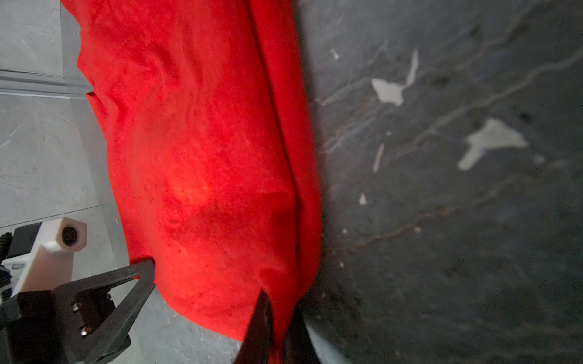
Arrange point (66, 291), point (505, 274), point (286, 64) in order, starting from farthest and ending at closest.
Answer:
point (66, 291)
point (286, 64)
point (505, 274)

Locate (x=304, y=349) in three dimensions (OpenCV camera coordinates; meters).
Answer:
(0.008, 0.047, 0.060)

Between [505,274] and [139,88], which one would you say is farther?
[139,88]

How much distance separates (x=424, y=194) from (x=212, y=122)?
0.076 metres

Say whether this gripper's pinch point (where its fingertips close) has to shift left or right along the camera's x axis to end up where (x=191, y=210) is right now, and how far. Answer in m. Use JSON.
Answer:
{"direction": "left", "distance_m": 0.044}

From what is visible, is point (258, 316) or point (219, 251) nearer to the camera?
point (258, 316)

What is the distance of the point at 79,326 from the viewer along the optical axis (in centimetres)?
16.7

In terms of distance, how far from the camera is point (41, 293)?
0.168m

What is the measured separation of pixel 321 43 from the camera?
0.210 feet

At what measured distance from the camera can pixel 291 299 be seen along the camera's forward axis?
0.254ft

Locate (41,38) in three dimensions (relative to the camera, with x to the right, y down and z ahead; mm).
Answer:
(-449, -256, 386)

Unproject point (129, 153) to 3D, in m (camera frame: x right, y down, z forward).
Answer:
(-0.120, -0.022, 0.165)

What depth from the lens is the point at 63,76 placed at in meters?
0.486

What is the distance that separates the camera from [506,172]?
44 millimetres

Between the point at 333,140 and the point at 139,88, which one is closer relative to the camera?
the point at 333,140

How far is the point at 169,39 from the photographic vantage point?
93 millimetres

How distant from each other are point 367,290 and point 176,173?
0.100 metres

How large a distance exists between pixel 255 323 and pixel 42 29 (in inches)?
23.68

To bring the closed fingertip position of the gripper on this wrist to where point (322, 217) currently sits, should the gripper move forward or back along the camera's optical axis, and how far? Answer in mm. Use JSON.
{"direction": "back", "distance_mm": 18}

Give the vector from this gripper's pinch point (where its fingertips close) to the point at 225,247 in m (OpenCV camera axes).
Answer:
(-0.025, -0.021, 0.005)

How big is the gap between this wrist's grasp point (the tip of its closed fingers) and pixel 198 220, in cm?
5.3

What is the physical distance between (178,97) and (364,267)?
105 millimetres

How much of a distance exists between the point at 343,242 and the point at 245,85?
0.205 ft

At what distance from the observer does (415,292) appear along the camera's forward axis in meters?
0.060

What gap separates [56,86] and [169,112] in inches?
24.95

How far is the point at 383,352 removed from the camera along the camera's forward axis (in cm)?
7.0

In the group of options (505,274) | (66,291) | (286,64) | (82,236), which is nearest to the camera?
(505,274)
